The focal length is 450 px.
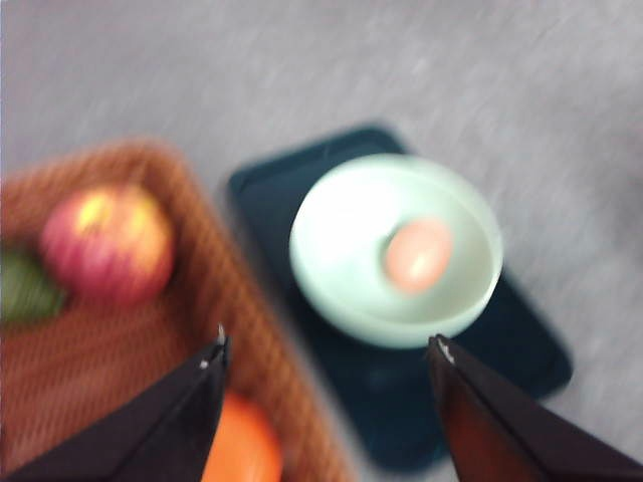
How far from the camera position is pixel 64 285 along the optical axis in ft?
0.924

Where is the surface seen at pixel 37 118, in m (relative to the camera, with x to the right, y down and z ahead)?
(-0.260, -0.106, 0.401)

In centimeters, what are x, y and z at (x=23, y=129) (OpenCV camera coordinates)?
(-26.7, -9.6, 39.4)

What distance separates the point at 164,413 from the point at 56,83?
1.454ft

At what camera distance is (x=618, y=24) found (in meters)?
0.545

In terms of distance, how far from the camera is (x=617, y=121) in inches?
18.14

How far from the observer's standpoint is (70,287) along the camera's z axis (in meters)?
0.279

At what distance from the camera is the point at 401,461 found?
28.6 cm

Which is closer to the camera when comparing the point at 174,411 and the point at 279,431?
the point at 174,411

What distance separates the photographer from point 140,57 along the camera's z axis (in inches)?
17.75

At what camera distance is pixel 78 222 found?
0.864 feet

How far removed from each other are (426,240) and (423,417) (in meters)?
0.127

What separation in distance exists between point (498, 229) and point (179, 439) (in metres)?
0.343

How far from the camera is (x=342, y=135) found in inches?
16.38

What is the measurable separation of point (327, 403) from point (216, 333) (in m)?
0.085

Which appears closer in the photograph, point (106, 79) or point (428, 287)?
point (428, 287)

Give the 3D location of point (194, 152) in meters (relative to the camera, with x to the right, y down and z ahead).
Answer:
(-0.122, -0.077, 0.397)

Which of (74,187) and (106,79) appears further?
(106,79)

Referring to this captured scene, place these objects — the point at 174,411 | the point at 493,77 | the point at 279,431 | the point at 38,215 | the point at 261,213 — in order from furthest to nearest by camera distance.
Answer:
the point at 493,77 → the point at 261,213 → the point at 38,215 → the point at 279,431 → the point at 174,411

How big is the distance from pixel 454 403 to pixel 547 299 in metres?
0.285

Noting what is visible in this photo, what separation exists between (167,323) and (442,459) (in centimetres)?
19.9

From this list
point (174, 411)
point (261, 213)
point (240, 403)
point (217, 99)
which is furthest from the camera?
point (217, 99)

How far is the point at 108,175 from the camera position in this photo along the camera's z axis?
0.317 m
